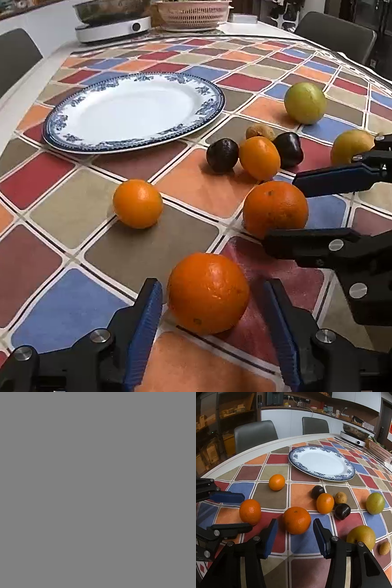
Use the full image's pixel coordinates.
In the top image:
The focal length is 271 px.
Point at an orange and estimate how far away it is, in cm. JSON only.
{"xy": [208, 293], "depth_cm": 11.5}
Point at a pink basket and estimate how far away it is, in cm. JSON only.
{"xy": [193, 12], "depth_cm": 62.6}
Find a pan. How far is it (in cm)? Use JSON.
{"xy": [114, 8], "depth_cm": 57.4}
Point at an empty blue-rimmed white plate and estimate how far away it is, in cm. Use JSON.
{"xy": [136, 111], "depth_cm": 29.6}
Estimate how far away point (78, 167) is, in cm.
22.7
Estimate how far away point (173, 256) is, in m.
0.167
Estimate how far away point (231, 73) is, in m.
0.403
